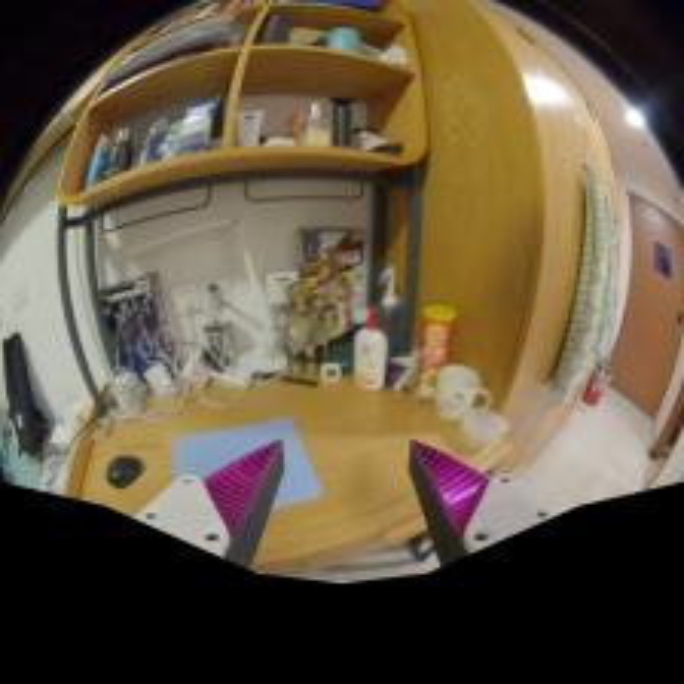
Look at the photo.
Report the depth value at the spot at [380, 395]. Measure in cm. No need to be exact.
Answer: Around 63 cm
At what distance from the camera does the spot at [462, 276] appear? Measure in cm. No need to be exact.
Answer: Around 53 cm
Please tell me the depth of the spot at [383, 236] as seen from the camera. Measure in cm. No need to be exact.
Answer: Around 77 cm
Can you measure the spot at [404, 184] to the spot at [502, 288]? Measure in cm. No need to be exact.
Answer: Around 38 cm
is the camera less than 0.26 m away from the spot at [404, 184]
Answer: No
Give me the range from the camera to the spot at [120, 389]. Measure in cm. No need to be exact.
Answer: Around 48 cm
